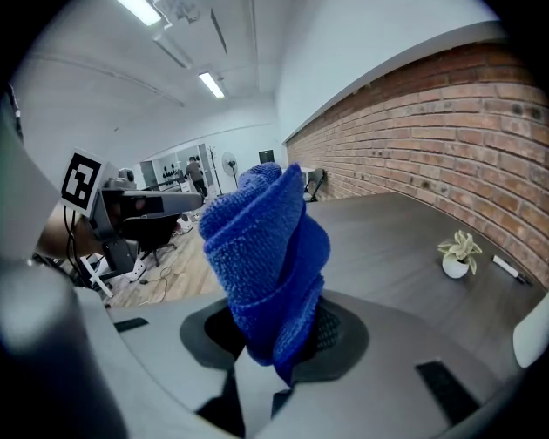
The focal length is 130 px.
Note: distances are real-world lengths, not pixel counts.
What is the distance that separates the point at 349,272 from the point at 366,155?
922mm

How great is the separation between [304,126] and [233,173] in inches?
109.29

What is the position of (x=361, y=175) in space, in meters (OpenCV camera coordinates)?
(0.661, -0.338, 0.873)

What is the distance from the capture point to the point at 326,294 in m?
0.193

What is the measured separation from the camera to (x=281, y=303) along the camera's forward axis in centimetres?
6.3

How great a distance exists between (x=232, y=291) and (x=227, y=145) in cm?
449.1

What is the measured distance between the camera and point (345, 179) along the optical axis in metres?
1.103

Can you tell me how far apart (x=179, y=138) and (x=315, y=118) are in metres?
4.403

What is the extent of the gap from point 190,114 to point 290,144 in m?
3.362

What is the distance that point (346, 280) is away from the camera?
0.208 metres

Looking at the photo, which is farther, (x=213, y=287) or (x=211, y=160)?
(x=211, y=160)

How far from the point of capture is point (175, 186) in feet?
12.185

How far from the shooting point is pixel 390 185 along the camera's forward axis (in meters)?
0.611

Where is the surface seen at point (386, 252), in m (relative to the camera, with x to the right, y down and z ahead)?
(0.256, 0.075, 0.243)

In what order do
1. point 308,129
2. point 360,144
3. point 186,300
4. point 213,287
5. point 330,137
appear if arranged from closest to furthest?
point 186,300 → point 360,144 → point 213,287 → point 330,137 → point 308,129

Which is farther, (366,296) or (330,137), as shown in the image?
(330,137)

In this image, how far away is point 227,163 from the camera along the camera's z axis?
3807 mm

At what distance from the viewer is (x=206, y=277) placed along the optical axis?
3.843ft

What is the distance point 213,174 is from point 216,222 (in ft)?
15.252

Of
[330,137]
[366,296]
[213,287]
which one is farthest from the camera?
[330,137]

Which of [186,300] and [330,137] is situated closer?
[186,300]

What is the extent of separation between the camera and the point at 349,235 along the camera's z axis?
325mm

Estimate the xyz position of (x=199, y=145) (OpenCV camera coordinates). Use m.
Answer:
(-2.409, -2.355, 3.575)
